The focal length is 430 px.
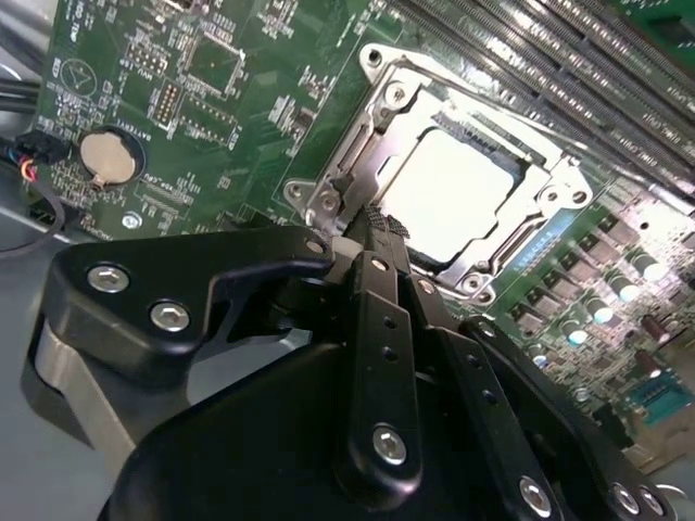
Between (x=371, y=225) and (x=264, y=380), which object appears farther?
(x=371, y=225)

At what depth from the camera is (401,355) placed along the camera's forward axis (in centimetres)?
8.4

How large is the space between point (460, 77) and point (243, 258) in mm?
99

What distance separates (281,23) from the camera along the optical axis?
0.138 meters

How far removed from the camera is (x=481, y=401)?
81 mm

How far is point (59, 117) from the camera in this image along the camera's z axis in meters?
0.156

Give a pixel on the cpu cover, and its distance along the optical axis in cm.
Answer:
(545, 186), 15.9 cm

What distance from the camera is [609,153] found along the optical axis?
5.99 inches

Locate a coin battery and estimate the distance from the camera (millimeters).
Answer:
(110, 157), 157 millimeters

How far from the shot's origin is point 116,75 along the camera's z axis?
14.8 cm

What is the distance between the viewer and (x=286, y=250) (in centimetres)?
10.3

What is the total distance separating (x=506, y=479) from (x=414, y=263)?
0.115m

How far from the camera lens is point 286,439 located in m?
0.064

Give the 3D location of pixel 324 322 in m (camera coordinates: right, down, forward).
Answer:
(-0.005, 0.017, 0.112)

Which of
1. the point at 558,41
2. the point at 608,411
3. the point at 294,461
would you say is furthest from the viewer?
the point at 608,411

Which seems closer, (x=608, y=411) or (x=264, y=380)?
(x=264, y=380)

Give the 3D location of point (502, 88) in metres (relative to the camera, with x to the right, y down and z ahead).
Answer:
(0.053, -0.058, 0.145)

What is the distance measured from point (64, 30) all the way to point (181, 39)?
3.9cm

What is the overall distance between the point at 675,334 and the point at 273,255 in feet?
0.653
